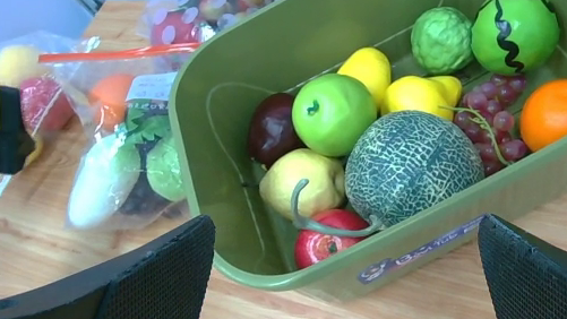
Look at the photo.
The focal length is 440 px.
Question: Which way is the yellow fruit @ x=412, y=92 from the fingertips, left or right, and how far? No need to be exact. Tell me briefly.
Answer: 61 millimetres right or so.

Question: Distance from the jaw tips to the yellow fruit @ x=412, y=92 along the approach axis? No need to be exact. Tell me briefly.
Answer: 255 millimetres.

